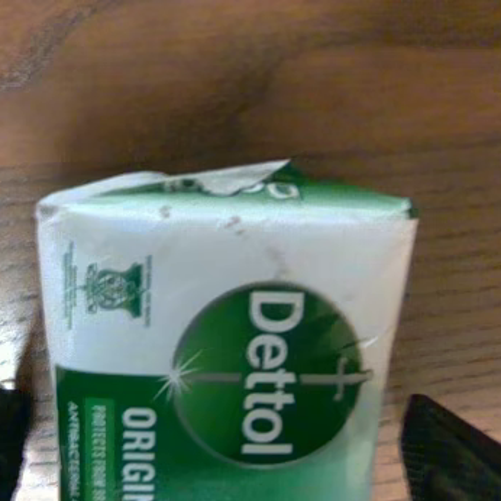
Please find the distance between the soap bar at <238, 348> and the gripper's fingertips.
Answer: My estimate: 3.7 cm.
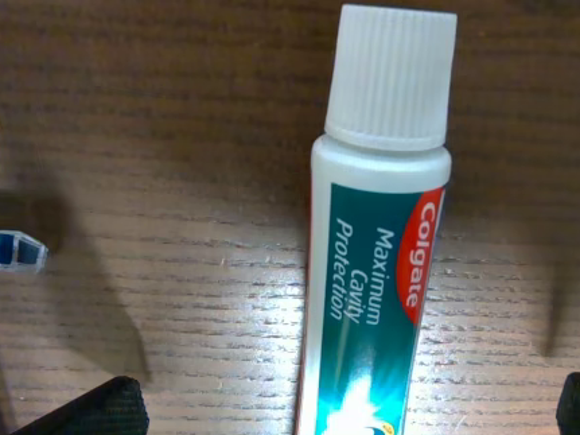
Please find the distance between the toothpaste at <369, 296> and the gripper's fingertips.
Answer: My estimate: 3.7 cm.
